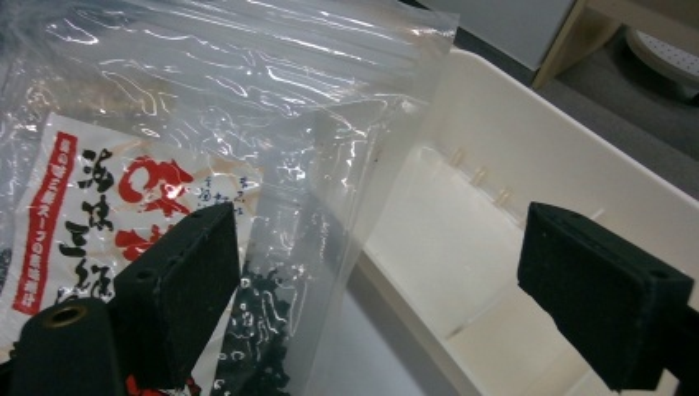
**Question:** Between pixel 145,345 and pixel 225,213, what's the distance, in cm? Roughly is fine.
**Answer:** around 3 cm

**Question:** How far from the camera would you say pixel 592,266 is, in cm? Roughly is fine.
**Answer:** around 7 cm

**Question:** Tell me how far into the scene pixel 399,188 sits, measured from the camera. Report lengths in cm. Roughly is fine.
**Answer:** around 29 cm

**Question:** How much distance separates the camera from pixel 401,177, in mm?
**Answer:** around 297 mm

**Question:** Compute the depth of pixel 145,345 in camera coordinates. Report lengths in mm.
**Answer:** around 63 mm

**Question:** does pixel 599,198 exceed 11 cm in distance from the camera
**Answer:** yes

